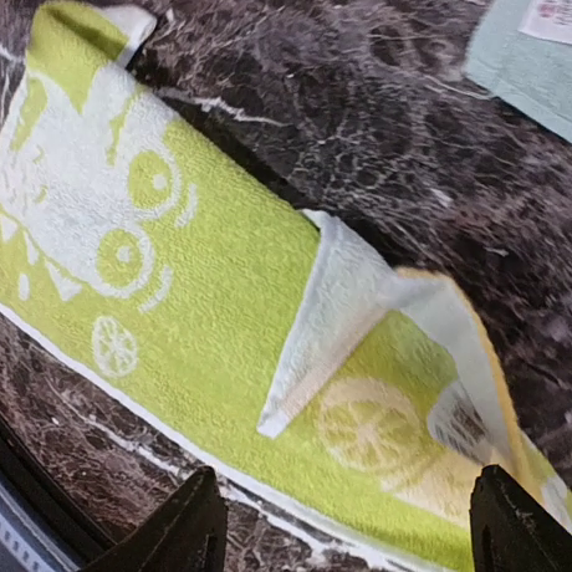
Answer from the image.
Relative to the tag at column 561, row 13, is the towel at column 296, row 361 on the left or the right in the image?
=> left
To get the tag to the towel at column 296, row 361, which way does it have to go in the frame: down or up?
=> down
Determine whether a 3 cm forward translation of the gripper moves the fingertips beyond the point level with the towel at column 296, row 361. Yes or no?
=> No
